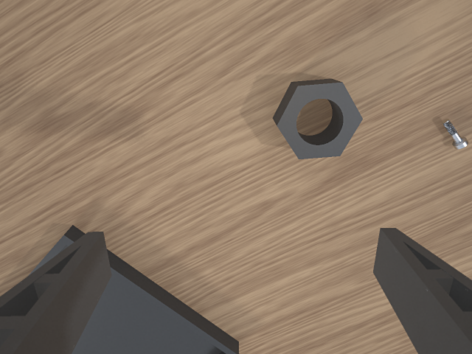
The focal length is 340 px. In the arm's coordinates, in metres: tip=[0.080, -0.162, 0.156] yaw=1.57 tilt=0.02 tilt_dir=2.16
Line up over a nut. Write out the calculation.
Nut: at (336, 127)
Spot straight below the gripper: (236, 153)
Error right in the image ≈ 0.054 m
Error up in the image ≈ 0.018 m
Image right, in the arm's axes = (cos(yaw), sin(yaw)) = (cos(1.57), sin(1.57)) = (0.001, 1.000)
Image up, in the arm's axes = (-sin(yaw), cos(yaw)) = (-1.000, 0.001)
Move = error right * image right + error up * image up = 0.054 * (0.001, 1.000) + 0.018 * (-1.000, 0.001) = (-0.018, 0.054) m
Target = tip + move = (0.080, -0.162) + (-0.018, 0.054) = (0.062, -0.108) m
Length of the move = sqrt((-0.018)^2 + 0.054^2) = 0.057 m
Lined up before moving (within 0.02 m)? 0.057 >= 0.02, so no
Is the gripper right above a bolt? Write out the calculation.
Bolt: at (455, 136)
Spot straight below the gripper: (236, 153)
Error right in the image ≈ 0.125 m
Error up in the image ≈ 0.009 m
Image right, in the arm's axes = (cos(yaw), sin(yaw)) = (cos(1.57), sin(1.57)) = (0.001, 1.000)
Image up, in the arm's axes = (-sin(yaw), cos(yaw)) = (-1.000, 0.001)
Move = error right * image right + error up * image up = 0.125 * (0.001, 1.000) + 0.009 * (-1.000, 0.001) = (-0.009, 0.125) m
Target = tip + move = (0.080, -0.162) + (-0.009, 0.125) = (0.071, -0.037) m
Length of the move = sqrt((-0.009)^2 + 0.125^2) = 0.125 m
Lined up (within 0.02 m)? 0.125 >= 0.02, so no
